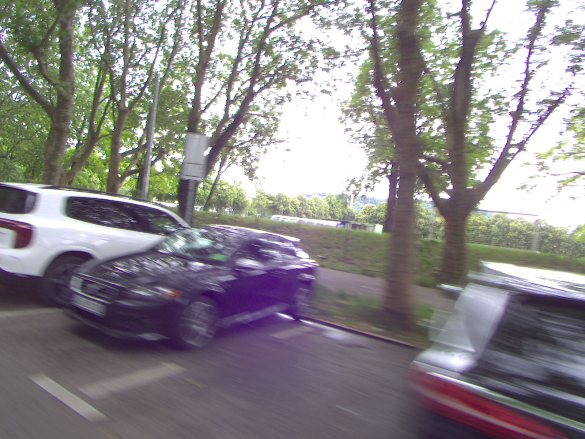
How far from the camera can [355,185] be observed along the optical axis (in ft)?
117

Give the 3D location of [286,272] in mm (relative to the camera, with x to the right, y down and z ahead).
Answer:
(-94, 817, 5735)

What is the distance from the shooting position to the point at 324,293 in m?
8.25

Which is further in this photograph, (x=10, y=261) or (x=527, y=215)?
(x=527, y=215)

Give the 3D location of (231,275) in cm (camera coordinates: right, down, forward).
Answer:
(-79, 69, 462)

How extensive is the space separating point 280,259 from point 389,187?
24.3 metres

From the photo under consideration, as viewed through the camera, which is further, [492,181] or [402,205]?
[492,181]

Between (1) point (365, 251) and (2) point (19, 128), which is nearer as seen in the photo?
(1) point (365, 251)

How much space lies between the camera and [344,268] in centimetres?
1364

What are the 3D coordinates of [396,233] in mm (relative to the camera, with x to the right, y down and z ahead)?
(1903, 239, 6541)

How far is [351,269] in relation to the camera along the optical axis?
13590 mm

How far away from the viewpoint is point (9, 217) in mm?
4769

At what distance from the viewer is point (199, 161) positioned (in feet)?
32.6

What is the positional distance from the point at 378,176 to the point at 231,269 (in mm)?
25696

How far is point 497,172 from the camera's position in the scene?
12.7 m

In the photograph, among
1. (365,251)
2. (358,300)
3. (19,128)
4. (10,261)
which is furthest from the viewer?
(19,128)

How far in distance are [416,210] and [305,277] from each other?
2.31 metres

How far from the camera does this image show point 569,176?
2509cm

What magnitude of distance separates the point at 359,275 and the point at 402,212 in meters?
6.60

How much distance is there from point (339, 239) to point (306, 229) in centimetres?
269

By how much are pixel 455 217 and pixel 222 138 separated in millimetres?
12440

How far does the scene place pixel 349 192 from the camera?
110 ft

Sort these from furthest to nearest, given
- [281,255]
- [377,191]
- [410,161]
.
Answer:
[377,191]
[410,161]
[281,255]
